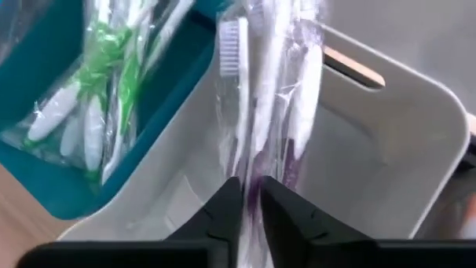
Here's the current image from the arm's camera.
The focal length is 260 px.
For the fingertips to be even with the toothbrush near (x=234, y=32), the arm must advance 4.1 centimeters.
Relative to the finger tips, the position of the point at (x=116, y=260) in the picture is lower.
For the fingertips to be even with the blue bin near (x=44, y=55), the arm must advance 11.1 centimeters.
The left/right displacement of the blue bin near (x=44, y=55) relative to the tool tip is 15.5 centimeters to the left.
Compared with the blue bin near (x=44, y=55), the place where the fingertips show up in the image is lower.
